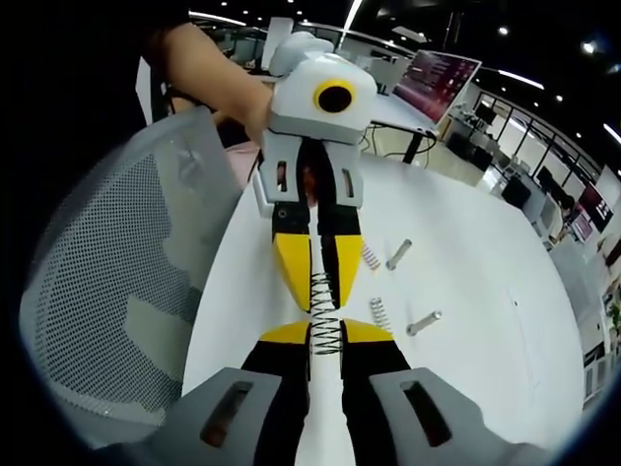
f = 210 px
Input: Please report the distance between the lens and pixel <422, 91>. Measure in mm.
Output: About 438 millimetres.
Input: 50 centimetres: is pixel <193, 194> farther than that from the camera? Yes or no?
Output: No.
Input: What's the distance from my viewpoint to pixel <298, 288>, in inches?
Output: About 4.7 inches.
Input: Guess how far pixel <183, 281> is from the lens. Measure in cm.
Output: About 23.0 centimetres.
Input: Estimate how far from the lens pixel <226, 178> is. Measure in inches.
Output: About 12.7 inches.
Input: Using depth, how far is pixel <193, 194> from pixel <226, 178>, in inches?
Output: About 3.2 inches.
